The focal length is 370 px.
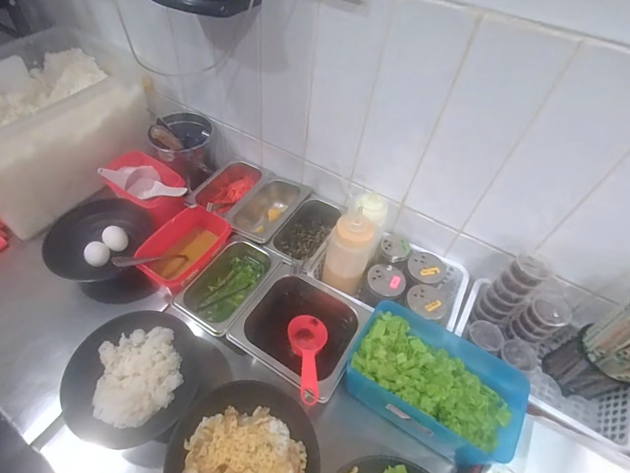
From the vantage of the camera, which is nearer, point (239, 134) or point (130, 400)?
point (130, 400)

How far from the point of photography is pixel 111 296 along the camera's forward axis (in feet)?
2.090

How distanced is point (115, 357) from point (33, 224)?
14.18 inches

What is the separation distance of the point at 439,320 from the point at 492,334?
8.6 cm

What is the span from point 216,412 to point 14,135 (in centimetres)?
56.0

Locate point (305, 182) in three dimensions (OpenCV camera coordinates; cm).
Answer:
(-2.3, -11.1, 75.6)

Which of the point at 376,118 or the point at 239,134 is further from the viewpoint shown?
the point at 239,134

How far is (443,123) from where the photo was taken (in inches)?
20.71

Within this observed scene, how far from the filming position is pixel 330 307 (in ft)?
1.998

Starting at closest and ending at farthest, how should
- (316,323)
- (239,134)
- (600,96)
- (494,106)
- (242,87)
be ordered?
1. (600,96)
2. (494,106)
3. (316,323)
4. (242,87)
5. (239,134)

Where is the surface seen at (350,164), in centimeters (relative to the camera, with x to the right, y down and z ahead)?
(6.0, -12.7, 65.9)

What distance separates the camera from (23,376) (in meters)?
0.538

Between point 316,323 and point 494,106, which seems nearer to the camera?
point 494,106

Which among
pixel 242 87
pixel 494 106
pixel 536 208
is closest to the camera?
pixel 494 106

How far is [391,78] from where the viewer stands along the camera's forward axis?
52.2 centimetres

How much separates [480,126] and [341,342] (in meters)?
0.370

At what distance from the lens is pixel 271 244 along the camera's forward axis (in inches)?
26.15

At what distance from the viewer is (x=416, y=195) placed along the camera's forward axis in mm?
630

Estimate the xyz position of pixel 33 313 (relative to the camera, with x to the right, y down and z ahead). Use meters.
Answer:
(-0.500, 0.137, 0.608)

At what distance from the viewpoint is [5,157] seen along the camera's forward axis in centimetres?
57.2

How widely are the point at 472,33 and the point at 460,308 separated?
40.0 cm

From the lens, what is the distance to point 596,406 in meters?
0.595

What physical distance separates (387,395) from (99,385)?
1.324 ft
